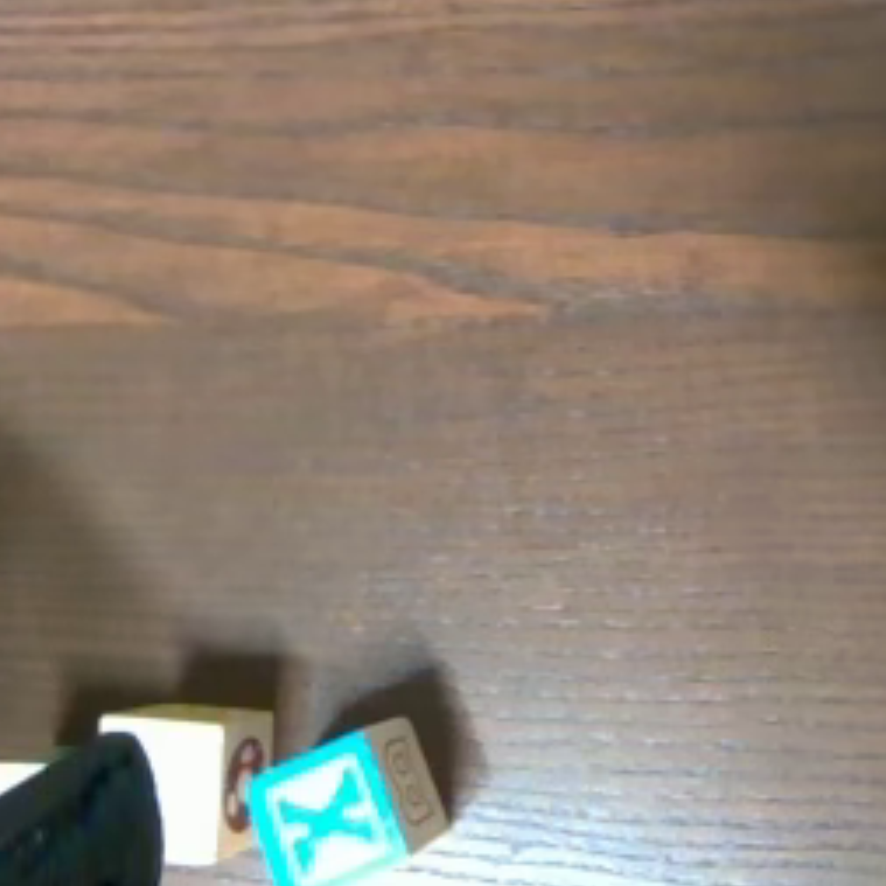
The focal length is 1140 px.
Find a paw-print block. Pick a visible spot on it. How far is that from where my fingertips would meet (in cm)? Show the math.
Where the fingertips would meet: pixel (596, 829), depth ≈ 9.5 cm
Paw-print block: pixel (348, 807), depth ≈ 24.0 cm
Forward = object depth - fingertip depth = 24.0 - 9.5 = 14.5 cm
Right of the fingertips ≈ -5.3 cm
Down from the fingertips ≈ 4.9 cm
Straight-line distance = √(forward² + right² + down²) = √(14.5² + (-5.3)² + 4.9²) = 16.2 cm
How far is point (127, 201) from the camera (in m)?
0.309
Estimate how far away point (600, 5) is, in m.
0.296
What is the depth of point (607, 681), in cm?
26.8
